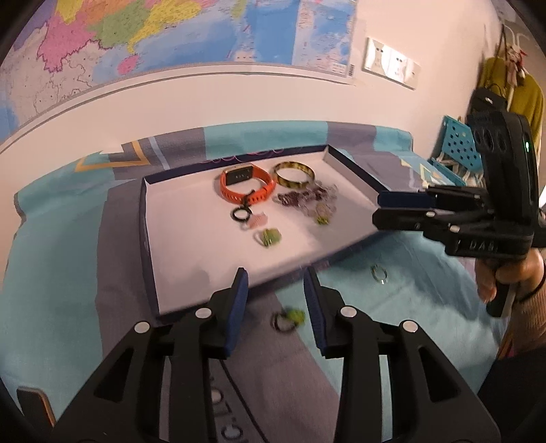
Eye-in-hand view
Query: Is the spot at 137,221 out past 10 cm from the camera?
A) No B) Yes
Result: B
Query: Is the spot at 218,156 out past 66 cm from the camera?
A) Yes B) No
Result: B
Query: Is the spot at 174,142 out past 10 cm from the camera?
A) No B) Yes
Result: B
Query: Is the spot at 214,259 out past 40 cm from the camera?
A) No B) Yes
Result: A
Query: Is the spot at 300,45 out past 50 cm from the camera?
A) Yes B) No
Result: B
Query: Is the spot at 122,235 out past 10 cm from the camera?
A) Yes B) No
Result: A
